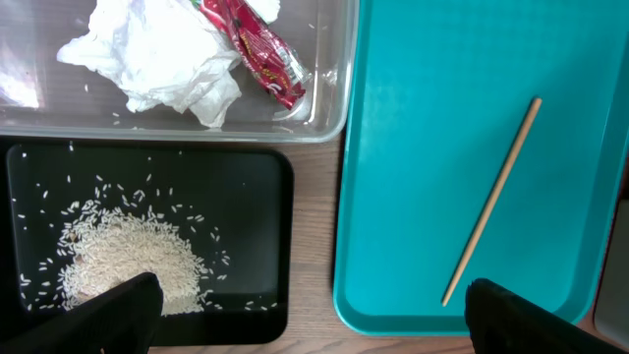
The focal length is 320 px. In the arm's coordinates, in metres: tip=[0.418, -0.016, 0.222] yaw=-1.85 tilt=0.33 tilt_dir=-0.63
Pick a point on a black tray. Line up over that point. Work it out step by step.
Black tray: at (234, 182)
Where the gripper would land: (287, 179)
Offset right in the picture ~ -0.052 m
Offset up in the picture ~ -0.003 m
Picture right, in the arm's axes = (cos(yaw), sin(yaw)) = (cos(-1.85), sin(-1.85)) = (-0.276, -0.961)
Picture up, in the arm's axes = (-sin(yaw), cos(yaw)) = (0.961, -0.276)
Move = offset right * picture right + offset up * picture up = -0.052 * (-0.276, -0.961) + (-0.003) * (0.961, -0.276) = (0.011, 0.051) m
Goal = tip + move = (0.418, -0.016) + (0.011, 0.051) = (0.429, 0.035) m
Length of the move = sqrt(0.011**2 + 0.051**2) = 0.052 m
Lined up to begin with (within 0.02 m)? 0.052 >= 0.02, so no
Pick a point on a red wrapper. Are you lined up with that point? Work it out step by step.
Red wrapper: at (278, 70)
Where the gripper would land: (287, 179)
Offset right in the picture ~ -0.008 m
Offset up in the picture ~ 0.098 m
Picture right, in the arm's axes = (cos(yaw), sin(yaw)) = (cos(-1.85), sin(-1.85)) = (-0.276, -0.961)
Picture up, in the arm's axes = (-sin(yaw), cos(yaw)) = (0.961, -0.276)
Move = offset right * picture right + offset up * picture up = -0.008 * (-0.276, -0.961) + 0.098 * (0.961, -0.276) = (0.096, -0.019) m
Goal = tip + move = (0.418, -0.016) + (0.096, -0.019) = (0.514, -0.035) m
Length of the move = sqrt(0.096**2 + (-0.019)**2) = 0.098 m
Lined up (within 0.02 m)? 0.098 >= 0.02, so no
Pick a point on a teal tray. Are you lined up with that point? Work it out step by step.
Teal tray: at (459, 58)
Where the gripper would land: (287, 179)
Offset right in the picture ~ 0.169 m
Offset up in the picture ~ 0.120 m
Picture right, in the arm's axes = (cos(yaw), sin(yaw)) = (cos(-1.85), sin(-1.85)) = (-0.276, -0.961)
Picture up, in the arm's axes = (-sin(yaw), cos(yaw)) = (0.961, -0.276)
Move = offset right * picture right + offset up * picture up = 0.169 * (-0.276, -0.961) + 0.120 * (0.961, -0.276) = (0.069, -0.196) m
Goal = tip + move = (0.418, -0.016) + (0.069, -0.196) = (0.487, -0.212) m
Length of the move = sqrt(0.069**2 + (-0.196)**2) = 0.208 m
Lined up (within 0.02 m)? 0.208 >= 0.02, so no
